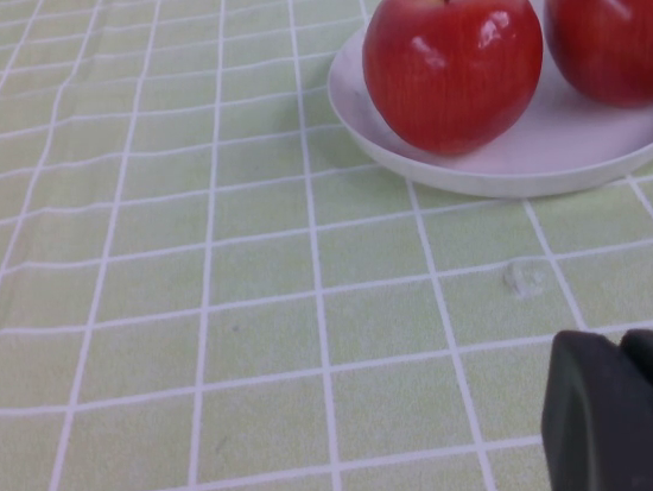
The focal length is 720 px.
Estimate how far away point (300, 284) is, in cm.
30.5
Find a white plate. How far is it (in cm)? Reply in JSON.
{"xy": [571, 143], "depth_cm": 34.6}
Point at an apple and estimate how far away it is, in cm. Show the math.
Location: (452, 39)
Opposite edges: (373, 103), (535, 14)
Span in pixels = sqrt((535 - 373)^2 + (103 - 14)^2) = 185 px
Actual span ≈ 8.0 cm
Depth = focal length * actual span / span in pixels = 720 * 8.0 / 185 = 31.1 cm
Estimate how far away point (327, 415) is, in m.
0.257
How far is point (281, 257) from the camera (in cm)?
31.9
